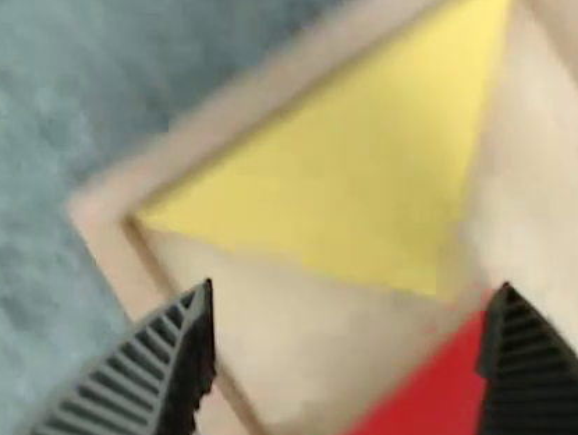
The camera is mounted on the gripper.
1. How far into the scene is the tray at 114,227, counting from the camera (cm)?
15.4 centimetres
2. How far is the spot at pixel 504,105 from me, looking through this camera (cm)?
14.3 centimetres
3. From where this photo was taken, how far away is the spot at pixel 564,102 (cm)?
14.2 centimetres
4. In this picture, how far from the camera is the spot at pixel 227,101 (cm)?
14.6 centimetres
